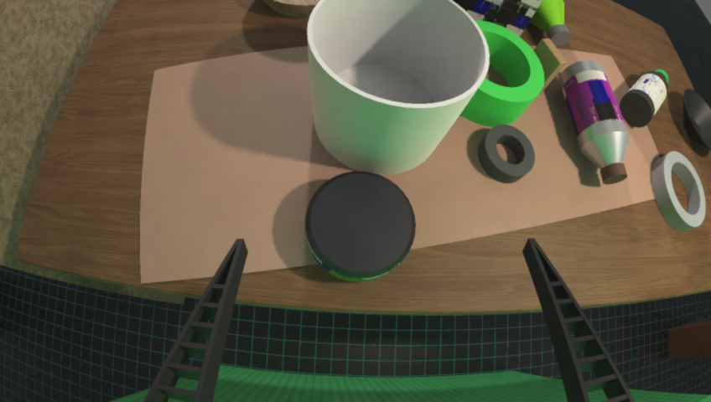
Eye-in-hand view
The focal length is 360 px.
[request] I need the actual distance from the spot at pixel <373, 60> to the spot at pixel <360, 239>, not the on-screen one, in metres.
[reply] Roughly 0.19 m.
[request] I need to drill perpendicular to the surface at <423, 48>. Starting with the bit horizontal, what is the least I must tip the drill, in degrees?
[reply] Roughly 2 deg.
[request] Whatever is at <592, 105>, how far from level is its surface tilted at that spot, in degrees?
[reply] Roughly 50 deg.
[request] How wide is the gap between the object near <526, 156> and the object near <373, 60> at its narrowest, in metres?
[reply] Roughly 0.04 m.
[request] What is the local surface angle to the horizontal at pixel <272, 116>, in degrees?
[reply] Roughly 0 deg.
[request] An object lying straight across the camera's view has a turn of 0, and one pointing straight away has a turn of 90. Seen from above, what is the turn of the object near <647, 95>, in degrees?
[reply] Roughly 36 deg.
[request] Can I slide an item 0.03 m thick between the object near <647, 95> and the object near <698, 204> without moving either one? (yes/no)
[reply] Yes.
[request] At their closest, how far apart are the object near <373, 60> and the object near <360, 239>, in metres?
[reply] Roughly 0.01 m.
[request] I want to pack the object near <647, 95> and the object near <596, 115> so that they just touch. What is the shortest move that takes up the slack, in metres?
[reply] Roughly 0.05 m.
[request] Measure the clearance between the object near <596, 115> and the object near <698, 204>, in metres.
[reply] Roughly 0.09 m.
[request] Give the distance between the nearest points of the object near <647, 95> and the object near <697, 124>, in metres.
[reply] Roughly 0.04 m.
